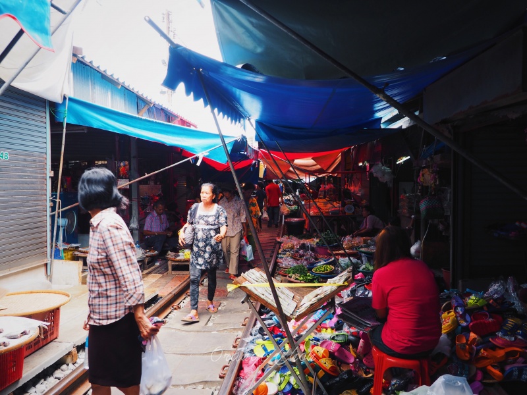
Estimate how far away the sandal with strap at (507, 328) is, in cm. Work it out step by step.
Endpoints: (515, 317), (505, 338)
Real span ~ 26.0 cm
Span in the image = sqrt((515 - 505)**2 + (338 - 317)**2) = 23 px
Focal length ~ 330 px
Distance from the camera = focal length * real span / span in the image = 330 * 26.0 / 23 = 373.0 cm
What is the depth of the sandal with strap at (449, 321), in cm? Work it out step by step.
Endpoints: (449, 310), (449, 332)
Real span ~ 26.0 cm
Span in the image = 332 - 310 = 22 px
Distance from the camera = focal length * real span / span in the image = 330 * 26.0 / 22 = 390.0 cm
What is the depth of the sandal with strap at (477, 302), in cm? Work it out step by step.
Endpoints: (465, 301), (486, 301)
Real span ~ 26.1 cm
Span in the image = 486 - 465 = 21 px
Distance from the camera = focal length * real span / span in the image = 330 * 26.1 / 21 = 410.1 cm
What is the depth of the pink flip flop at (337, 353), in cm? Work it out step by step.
Endpoints: (323, 340), (353, 362)
Real span ~ 40.8 cm
Span in the image = sqrt((353 - 323)**2 + (362 - 340)**2) = 37 px
Distance from the camera = focal length * real span / span in the image = 330 * 40.8 / 37 = 363.9 cm
